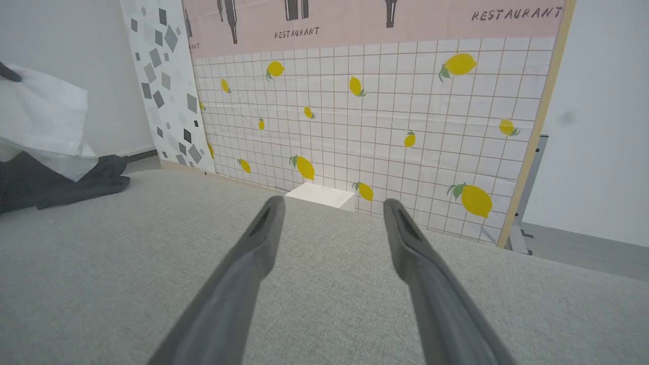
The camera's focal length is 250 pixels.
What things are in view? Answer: Gripper fingers, grey surface, lemon-patterned panel, flat white object, white and dark fabric.
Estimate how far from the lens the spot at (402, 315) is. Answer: 19 cm.
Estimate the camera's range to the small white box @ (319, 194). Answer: Around 91 cm.
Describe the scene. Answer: A gripper's two dark fingers reach over a grey speckled surface. Behind it stands a panel with yellow lemons on a white grid and a pink band reading RESTAURANT, with a flat white object at its base. White and dark fabric is visible at the left.
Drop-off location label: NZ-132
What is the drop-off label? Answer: The drop-off label is NZ-132.
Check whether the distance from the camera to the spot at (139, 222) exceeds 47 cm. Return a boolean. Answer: false
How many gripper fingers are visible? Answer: There are two gripper fingers visible.
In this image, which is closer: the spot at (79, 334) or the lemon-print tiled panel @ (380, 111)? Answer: Closer: the spot at (79, 334)
